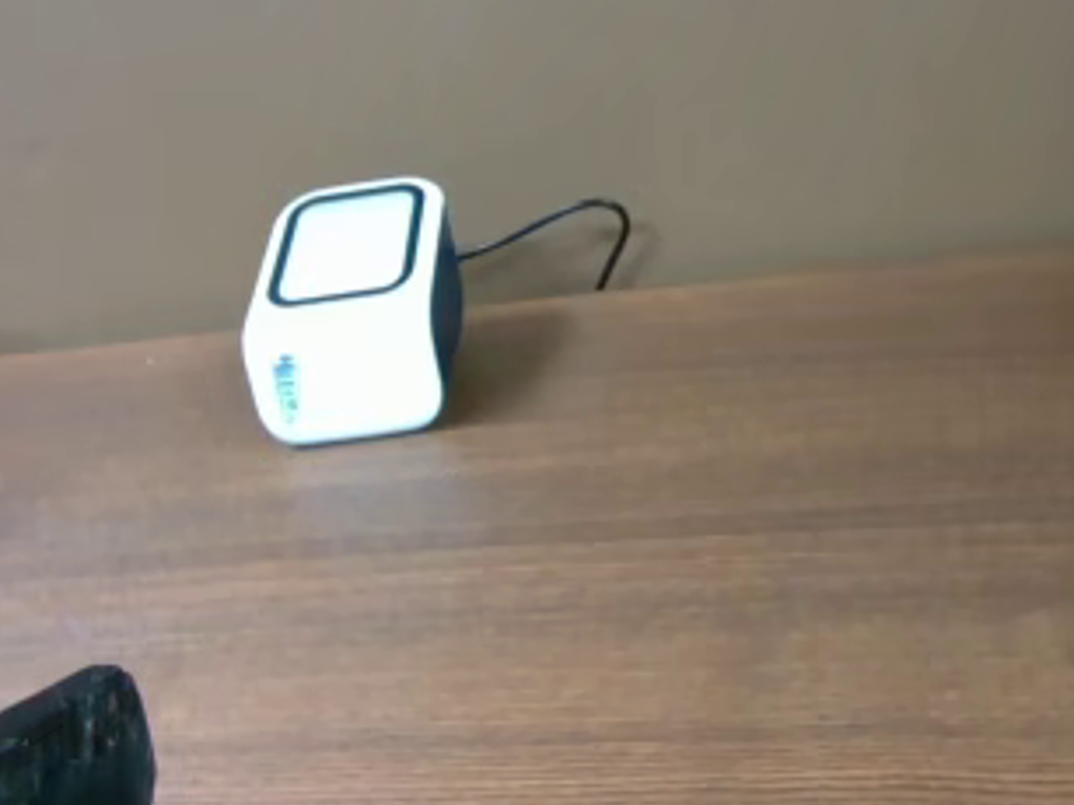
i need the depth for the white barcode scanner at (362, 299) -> ~20in
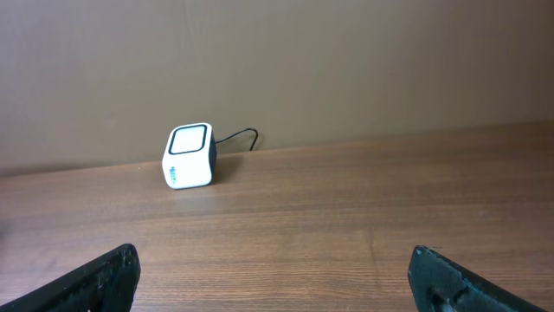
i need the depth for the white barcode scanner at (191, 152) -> ~20in
